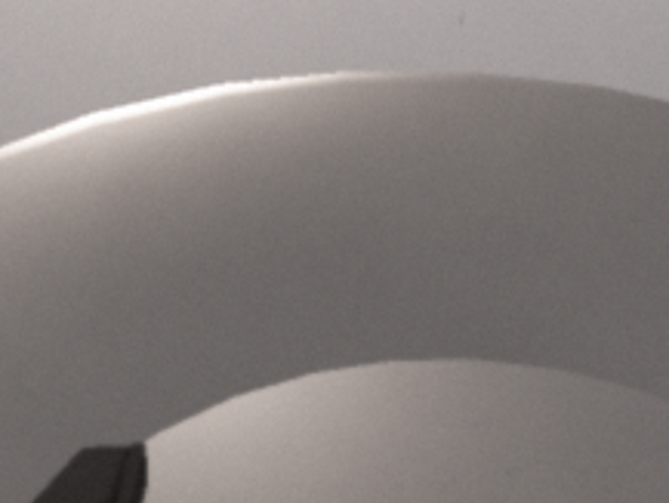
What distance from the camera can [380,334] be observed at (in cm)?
20.8

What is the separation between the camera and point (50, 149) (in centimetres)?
21.7

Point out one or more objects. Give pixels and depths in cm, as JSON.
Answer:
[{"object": "plate", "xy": [389, 482], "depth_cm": 19.1}]

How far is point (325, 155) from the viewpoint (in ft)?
0.733

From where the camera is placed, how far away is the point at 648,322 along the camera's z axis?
0.209m

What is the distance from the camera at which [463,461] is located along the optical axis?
194 millimetres

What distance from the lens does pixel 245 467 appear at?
192 mm
